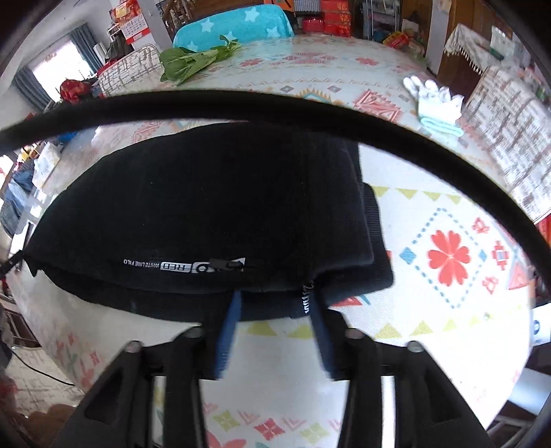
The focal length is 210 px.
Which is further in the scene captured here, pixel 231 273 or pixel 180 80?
pixel 180 80

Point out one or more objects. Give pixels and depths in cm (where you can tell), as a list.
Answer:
- table (430, 193): 17.0 cm
- black pants (207, 214): 14.6 cm
- dark cable (276, 100)

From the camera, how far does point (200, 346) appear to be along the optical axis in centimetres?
7.0

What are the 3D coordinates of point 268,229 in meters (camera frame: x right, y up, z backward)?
(-0.003, 0.003, -0.137)

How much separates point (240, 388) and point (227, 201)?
14.2 centimetres

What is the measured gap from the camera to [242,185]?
5.80 inches

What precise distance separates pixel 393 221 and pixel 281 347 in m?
0.14

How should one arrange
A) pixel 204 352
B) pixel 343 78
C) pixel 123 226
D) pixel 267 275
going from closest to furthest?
pixel 204 352 → pixel 267 275 → pixel 123 226 → pixel 343 78

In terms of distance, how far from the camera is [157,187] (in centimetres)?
16.0

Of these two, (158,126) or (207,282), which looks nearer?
(207,282)

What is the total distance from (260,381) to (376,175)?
0.21m

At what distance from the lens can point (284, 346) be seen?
0.14 metres

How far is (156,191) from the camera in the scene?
160 mm

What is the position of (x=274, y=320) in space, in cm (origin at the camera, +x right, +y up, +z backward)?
(0.1, -6.4, -14.9)

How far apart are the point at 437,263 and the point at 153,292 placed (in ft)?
0.81

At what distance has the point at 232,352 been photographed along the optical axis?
0.14 meters

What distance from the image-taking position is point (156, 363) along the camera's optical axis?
2.41 inches

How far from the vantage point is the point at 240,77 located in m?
0.32
